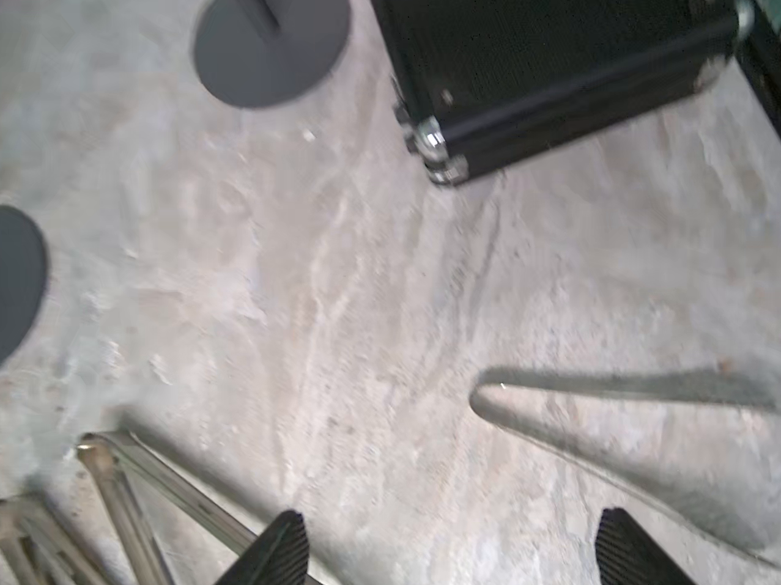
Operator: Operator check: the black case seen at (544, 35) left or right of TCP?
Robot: Right
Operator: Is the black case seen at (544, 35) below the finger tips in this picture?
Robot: No
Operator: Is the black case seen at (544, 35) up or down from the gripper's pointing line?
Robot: Up
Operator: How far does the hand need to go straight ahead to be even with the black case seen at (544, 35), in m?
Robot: 0.243 m
